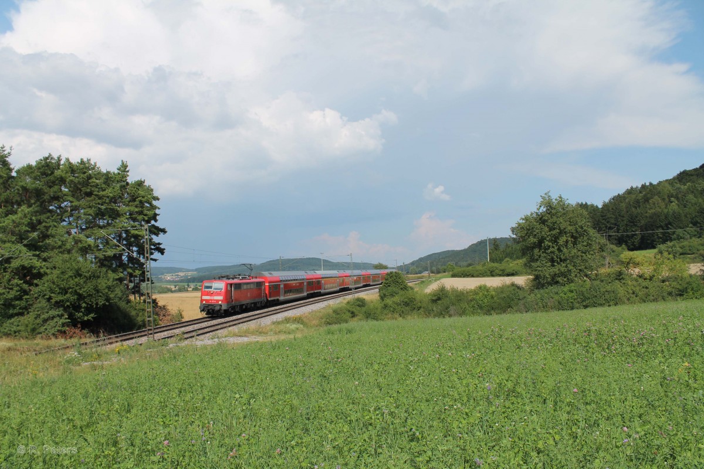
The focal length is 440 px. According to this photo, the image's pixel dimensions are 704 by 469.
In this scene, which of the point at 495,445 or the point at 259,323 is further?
the point at 259,323

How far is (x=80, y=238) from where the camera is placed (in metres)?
38.7

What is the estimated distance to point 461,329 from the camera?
16.8 m

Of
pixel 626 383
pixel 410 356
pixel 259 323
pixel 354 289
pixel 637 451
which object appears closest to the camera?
pixel 637 451

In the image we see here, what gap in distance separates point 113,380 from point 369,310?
32385mm

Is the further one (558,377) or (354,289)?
(354,289)

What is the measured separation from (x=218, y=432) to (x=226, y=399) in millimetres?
1514

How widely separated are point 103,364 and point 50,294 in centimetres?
2032

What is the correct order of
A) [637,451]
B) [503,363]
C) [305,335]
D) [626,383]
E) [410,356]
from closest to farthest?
[637,451]
[626,383]
[503,363]
[410,356]
[305,335]

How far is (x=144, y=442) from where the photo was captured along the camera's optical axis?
5.64m

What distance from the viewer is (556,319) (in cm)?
1833

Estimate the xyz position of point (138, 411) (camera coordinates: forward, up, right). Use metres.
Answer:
(6.95, -2.79, -3.36)

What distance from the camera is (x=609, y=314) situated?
61.1ft

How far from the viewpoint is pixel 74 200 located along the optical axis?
133 feet

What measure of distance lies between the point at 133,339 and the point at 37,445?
21.4m

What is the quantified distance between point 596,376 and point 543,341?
393 cm

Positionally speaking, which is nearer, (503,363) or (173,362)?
(503,363)

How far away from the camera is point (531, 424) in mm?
5238

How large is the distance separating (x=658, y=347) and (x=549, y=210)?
1513 inches

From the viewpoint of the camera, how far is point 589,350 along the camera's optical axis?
9641 millimetres

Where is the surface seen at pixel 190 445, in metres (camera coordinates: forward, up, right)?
(5.40, -2.58, -1.98)

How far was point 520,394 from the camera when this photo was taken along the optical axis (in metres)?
6.64

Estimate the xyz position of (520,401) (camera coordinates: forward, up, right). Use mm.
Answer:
(6180, -2342, 2366)
